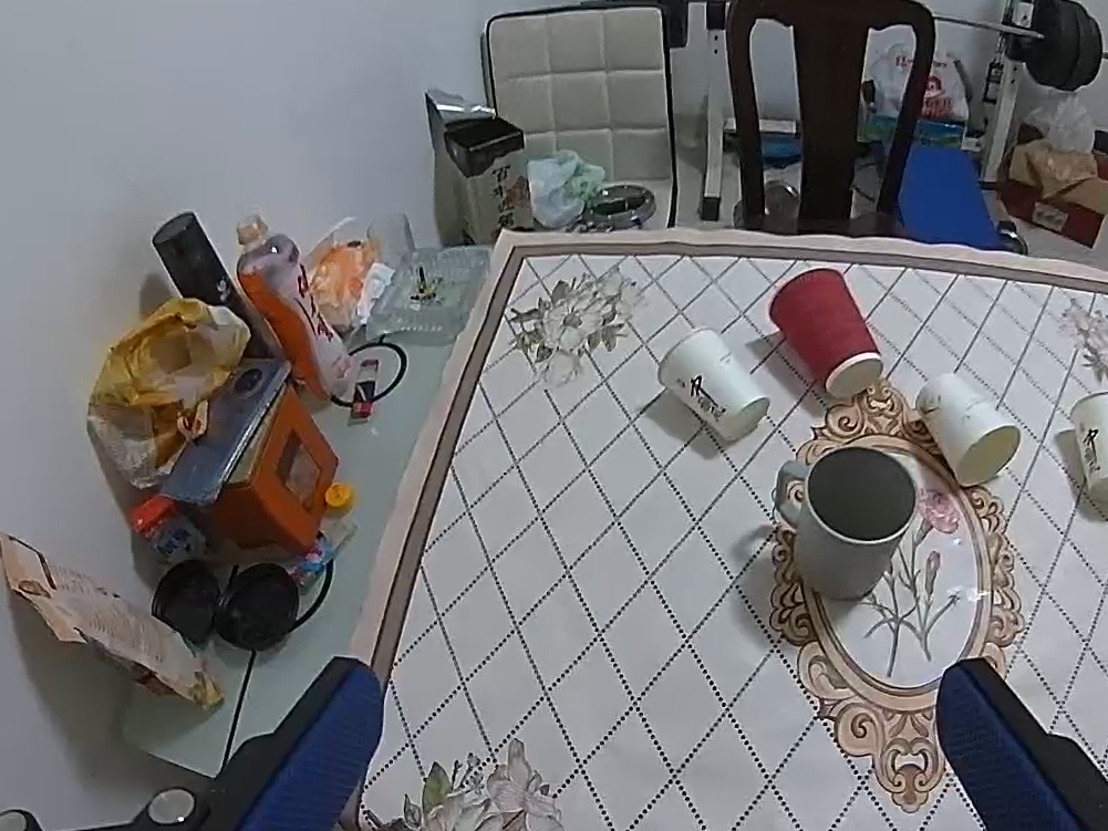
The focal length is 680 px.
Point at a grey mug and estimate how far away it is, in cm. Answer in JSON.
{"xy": [847, 523], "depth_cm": 50.1}
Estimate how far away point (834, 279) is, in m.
0.642
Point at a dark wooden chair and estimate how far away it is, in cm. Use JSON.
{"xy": [827, 113], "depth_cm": 123.4}
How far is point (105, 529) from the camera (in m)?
0.495
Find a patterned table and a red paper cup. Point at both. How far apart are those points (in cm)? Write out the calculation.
Patterned table: pixel (606, 598), depth ≈ 54.5 cm
Red paper cup: pixel (827, 330), depth ≈ 62.3 cm
Gap in the image plane ≈ 31.1 cm
Depth gap = 62.3 - 54.5 = 7.8 cm
Distance = √(gap in the image plane² + depth gap²) = √(31.1² + 7.8²) = 32.1 cm
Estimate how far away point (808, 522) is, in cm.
48.0
